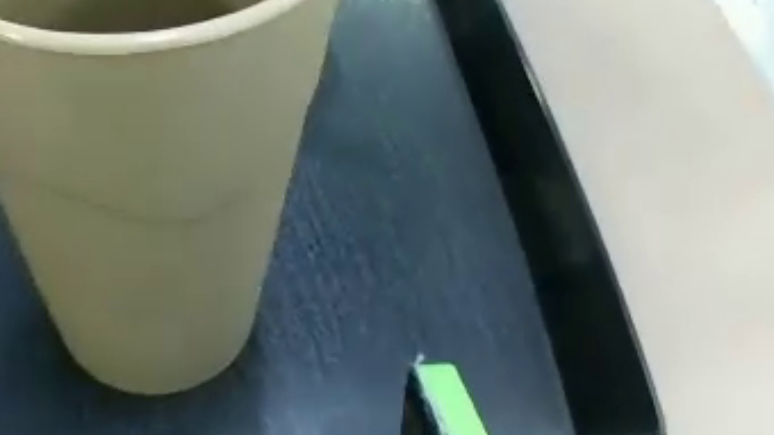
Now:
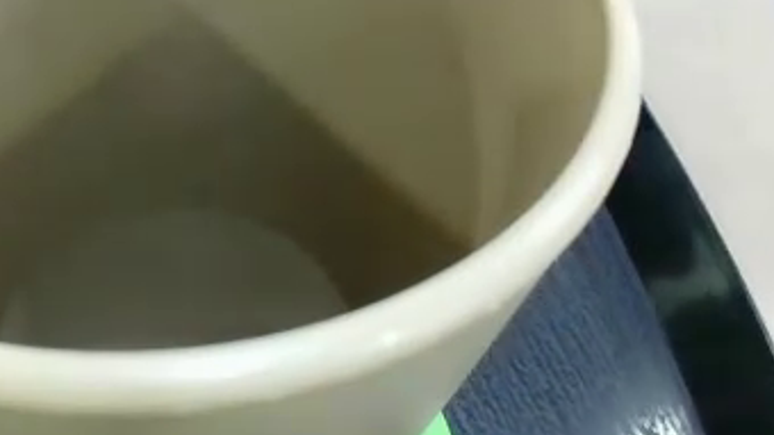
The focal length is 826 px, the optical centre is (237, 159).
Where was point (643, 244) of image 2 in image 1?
[492, 124]
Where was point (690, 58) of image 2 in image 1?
out of view
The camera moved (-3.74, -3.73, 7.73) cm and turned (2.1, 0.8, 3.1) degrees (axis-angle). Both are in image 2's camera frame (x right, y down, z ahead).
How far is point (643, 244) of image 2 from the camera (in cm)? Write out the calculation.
Same point in image 1: (492, 124)
Lens distortion: too large to triangulate
Depth by eye: about 25.9 cm
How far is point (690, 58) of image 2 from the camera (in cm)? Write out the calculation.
Same point in image 1: out of view, so can't triangulate
Depth by eye: about 34.1 cm
